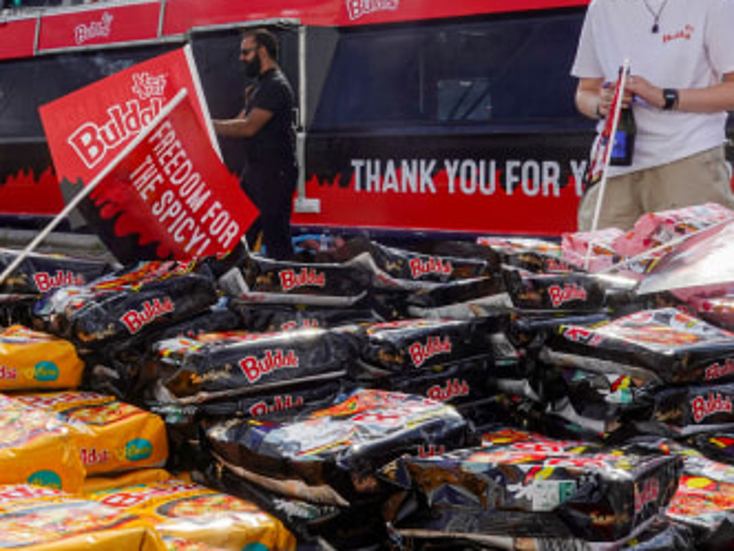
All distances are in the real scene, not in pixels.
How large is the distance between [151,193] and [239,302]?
476 mm

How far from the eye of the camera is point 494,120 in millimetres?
7804

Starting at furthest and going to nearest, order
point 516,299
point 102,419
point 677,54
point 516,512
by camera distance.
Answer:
point 677,54 → point 516,299 → point 102,419 → point 516,512

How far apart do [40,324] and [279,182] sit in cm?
543

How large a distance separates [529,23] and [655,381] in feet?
20.2

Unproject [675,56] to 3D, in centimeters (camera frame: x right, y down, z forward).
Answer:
(90, -65, 337)

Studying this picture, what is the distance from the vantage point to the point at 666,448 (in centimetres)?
168

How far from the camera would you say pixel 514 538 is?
1.32 m

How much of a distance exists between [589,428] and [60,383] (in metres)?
0.89

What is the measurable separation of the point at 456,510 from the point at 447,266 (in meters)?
0.95

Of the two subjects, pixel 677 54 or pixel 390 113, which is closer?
pixel 677 54

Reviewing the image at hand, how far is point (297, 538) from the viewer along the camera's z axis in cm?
152

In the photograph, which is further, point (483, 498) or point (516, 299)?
point (516, 299)

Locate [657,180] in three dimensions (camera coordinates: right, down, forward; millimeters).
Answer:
(878, -294, 3492)

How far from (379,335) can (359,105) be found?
22.1 ft

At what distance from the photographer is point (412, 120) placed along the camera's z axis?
820cm

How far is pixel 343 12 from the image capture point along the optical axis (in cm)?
851

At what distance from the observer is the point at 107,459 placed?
5.28 feet

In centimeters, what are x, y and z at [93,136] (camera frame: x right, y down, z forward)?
(-62, -32, 243)

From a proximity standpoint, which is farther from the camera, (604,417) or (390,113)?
(390,113)

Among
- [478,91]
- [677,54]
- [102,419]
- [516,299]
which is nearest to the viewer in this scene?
[102,419]

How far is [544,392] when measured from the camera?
6.46ft

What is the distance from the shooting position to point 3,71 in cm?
1097
